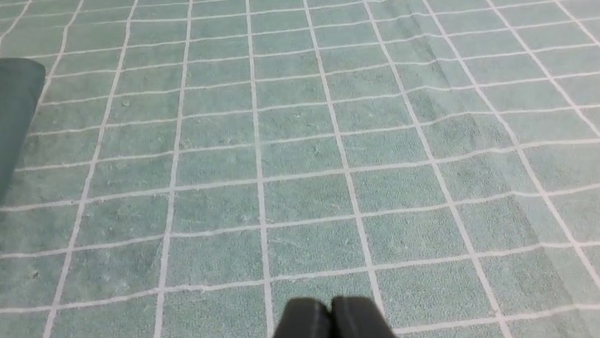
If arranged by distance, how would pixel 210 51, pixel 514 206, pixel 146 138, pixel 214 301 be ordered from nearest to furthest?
pixel 214 301 < pixel 514 206 < pixel 146 138 < pixel 210 51

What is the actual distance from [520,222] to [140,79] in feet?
0.943

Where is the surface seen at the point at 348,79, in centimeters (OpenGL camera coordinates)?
(3.3, 6.1, -51.1)

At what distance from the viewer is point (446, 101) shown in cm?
47.5

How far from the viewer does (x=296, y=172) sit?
0.421 metres

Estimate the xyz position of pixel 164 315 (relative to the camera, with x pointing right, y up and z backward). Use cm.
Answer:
(-6.0, -6.5, -33.5)

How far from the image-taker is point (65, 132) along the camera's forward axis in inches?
18.68

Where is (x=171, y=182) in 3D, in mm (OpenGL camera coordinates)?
(-72, -7, -422)

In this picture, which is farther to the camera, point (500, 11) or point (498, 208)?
point (500, 11)

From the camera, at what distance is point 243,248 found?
37.0cm

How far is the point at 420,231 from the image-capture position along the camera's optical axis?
371mm

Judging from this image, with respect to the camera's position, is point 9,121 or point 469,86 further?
point 469,86

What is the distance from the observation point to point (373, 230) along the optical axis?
0.373 meters

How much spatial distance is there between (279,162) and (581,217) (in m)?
0.164

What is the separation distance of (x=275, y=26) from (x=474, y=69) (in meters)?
0.167

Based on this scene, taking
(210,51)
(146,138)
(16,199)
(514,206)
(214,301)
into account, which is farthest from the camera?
(210,51)

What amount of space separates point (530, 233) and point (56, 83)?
13.47 inches

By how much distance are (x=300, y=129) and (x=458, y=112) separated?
9.8cm

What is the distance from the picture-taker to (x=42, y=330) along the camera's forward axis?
334 millimetres

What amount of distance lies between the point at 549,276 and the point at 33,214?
26.4 centimetres

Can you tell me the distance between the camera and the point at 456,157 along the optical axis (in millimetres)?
423

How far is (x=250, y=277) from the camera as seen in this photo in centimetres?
35.2

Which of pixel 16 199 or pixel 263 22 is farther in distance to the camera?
pixel 263 22
